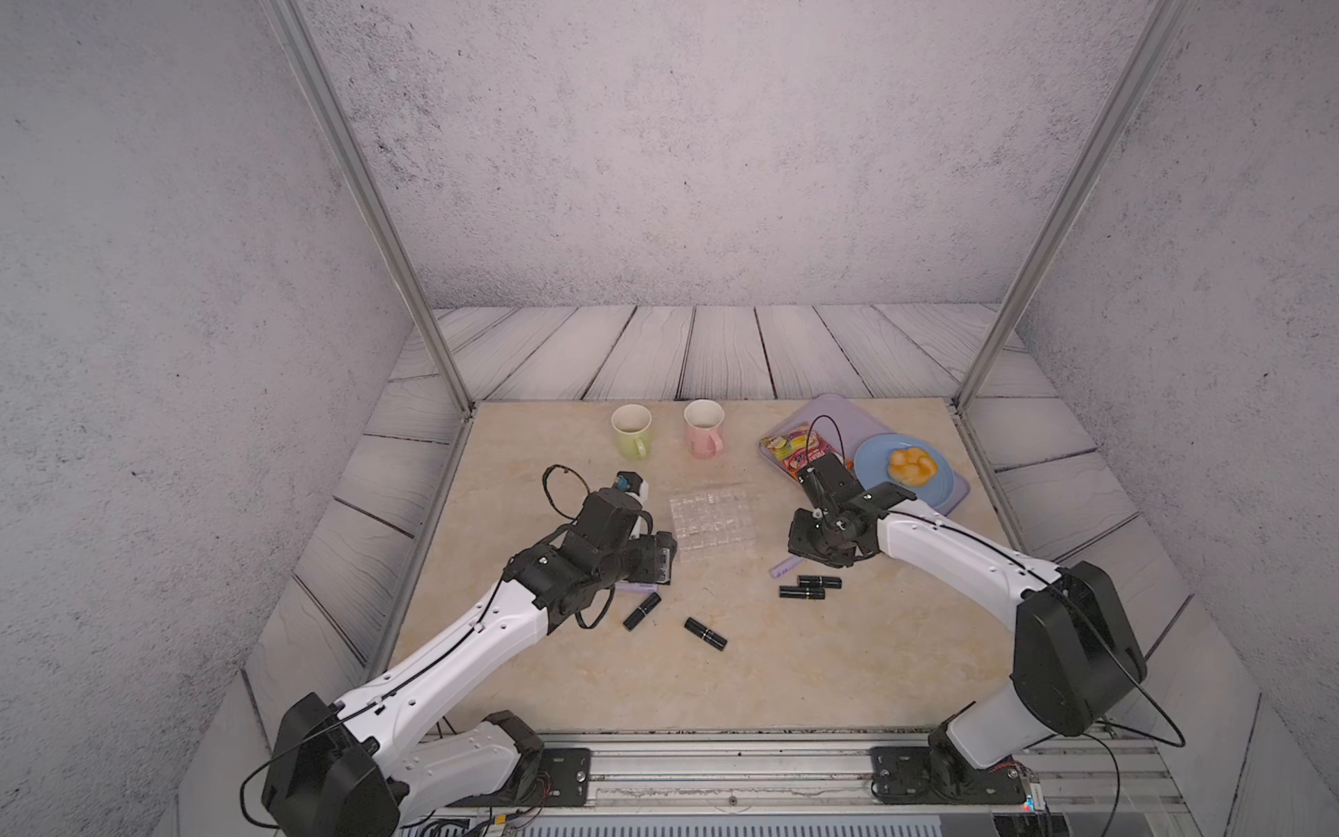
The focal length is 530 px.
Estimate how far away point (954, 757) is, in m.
0.649
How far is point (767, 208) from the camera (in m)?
0.928
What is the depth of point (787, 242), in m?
0.975
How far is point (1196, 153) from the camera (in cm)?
69.6
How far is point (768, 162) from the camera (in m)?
0.877
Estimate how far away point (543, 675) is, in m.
0.842
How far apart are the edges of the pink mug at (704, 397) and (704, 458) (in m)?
0.124
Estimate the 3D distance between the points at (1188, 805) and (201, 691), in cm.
126.0
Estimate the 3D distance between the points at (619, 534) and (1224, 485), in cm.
75.9
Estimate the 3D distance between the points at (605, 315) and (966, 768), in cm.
94.6
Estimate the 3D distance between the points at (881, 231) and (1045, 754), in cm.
88.1
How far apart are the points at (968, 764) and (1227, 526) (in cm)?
44.4
